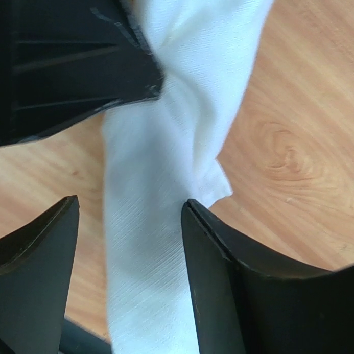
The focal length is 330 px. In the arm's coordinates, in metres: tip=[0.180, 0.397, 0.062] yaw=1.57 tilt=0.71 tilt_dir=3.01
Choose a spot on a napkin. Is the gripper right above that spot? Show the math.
Napkin: at (168, 170)
Where the gripper would land: (126, 199)
Offset right in the image ≈ 0.019 m
Offset up in the image ≈ 0.015 m
Image right, in the arm's axes = (cos(yaw), sin(yaw)) = (cos(1.57), sin(1.57)) = (0.001, 1.000)
Image up, in the arm's axes = (-sin(yaw), cos(yaw)) = (-1.000, 0.001)
Move = offset right × image right + offset up × image up = 0.019 × (0.001, 1.000) + 0.015 × (-1.000, 0.001) = (-0.015, 0.019) m
New position = tip + move = (0.180, 0.397) + (-0.015, 0.019) = (0.165, 0.416) m
Length of the move = √((-0.015)² + 0.019²) = 0.024 m
Lined up (within 0.02 m)? 0.024 ≥ 0.02, so no
